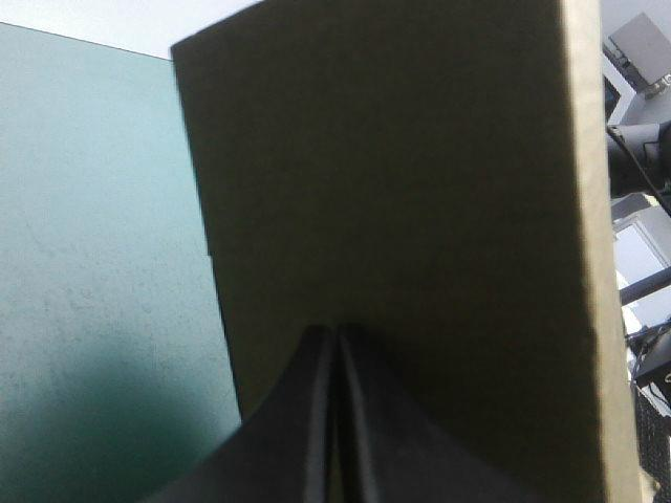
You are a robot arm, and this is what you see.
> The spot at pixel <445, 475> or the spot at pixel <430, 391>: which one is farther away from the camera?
spot at pixel <430, 391>
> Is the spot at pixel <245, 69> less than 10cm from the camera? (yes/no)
No.
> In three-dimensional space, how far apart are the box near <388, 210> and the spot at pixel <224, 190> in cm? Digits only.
5.0
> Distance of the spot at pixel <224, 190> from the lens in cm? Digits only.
14.0
